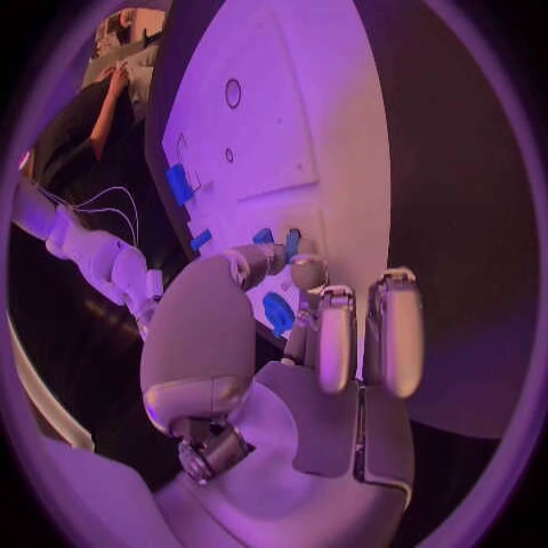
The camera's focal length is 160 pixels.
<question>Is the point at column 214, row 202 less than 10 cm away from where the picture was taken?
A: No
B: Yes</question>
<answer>A</answer>
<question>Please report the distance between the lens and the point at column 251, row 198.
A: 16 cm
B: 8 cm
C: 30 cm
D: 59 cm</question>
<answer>A</answer>
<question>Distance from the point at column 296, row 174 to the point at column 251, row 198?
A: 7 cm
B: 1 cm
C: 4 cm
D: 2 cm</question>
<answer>A</answer>
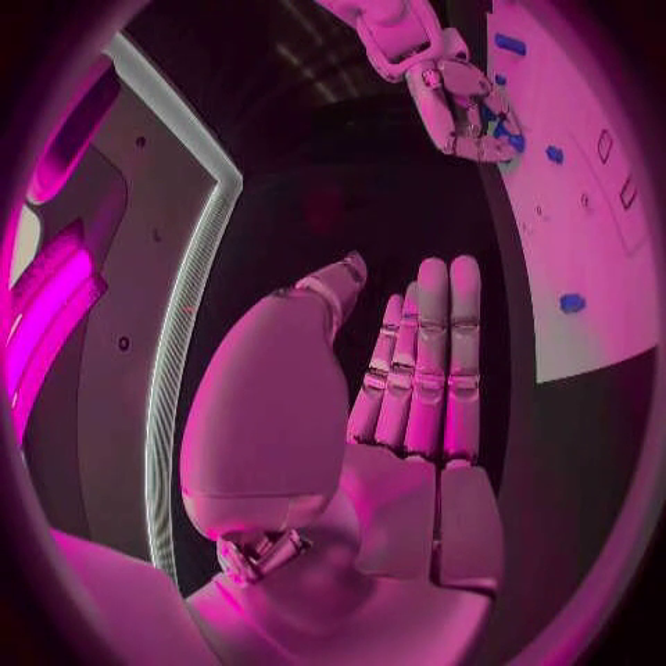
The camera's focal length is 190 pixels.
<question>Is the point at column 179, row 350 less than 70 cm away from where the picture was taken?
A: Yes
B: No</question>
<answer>B</answer>
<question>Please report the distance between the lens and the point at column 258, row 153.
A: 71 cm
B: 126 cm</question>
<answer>B</answer>
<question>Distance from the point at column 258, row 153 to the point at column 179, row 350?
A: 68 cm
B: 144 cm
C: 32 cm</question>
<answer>B</answer>
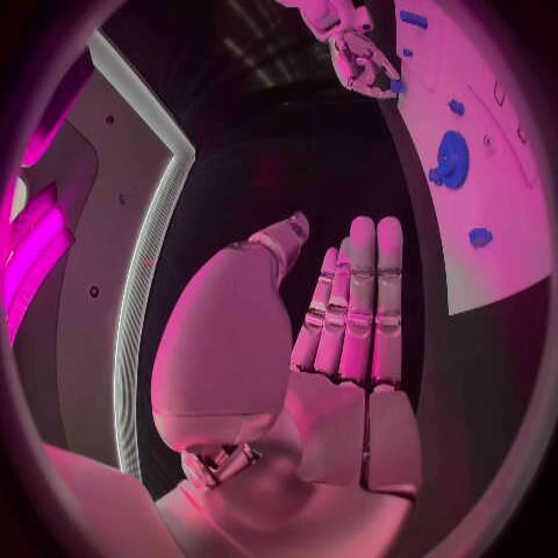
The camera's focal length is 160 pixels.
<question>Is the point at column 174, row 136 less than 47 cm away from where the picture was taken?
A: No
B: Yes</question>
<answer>A</answer>
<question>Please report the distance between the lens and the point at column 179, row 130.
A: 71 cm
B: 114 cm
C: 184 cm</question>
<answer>B</answer>
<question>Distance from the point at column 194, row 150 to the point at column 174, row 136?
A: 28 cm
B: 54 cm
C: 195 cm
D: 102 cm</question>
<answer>A</answer>
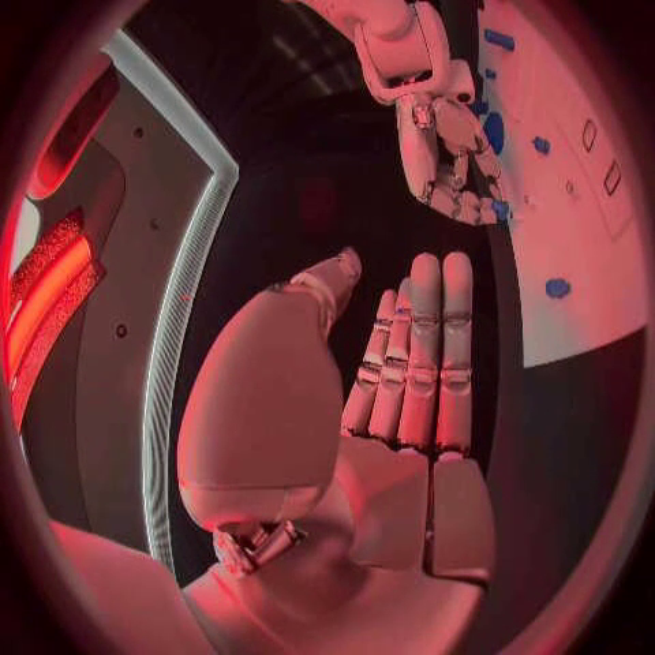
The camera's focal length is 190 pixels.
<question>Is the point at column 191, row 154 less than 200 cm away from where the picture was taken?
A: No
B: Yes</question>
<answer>B</answer>
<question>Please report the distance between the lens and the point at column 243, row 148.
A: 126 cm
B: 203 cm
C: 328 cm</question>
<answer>A</answer>
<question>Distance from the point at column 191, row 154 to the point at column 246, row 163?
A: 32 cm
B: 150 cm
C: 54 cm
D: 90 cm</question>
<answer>C</answer>
